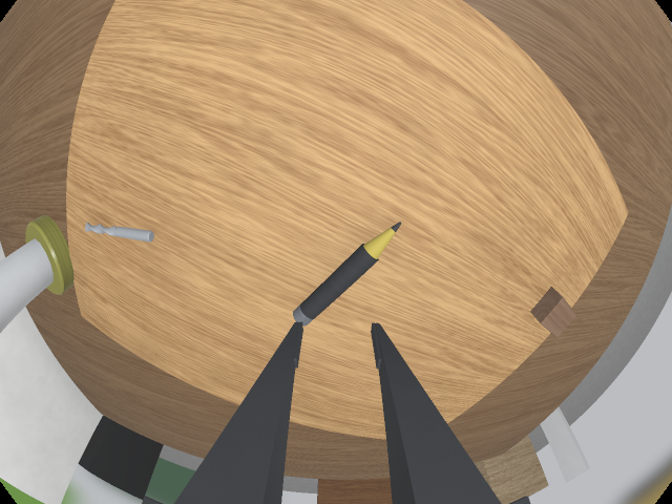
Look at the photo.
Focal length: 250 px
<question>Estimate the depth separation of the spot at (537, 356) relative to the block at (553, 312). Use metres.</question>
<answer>0.058 metres</answer>
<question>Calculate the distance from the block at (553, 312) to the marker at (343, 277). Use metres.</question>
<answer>0.186 metres</answer>
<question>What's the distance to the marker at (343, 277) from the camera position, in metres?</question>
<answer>0.146 metres</answer>
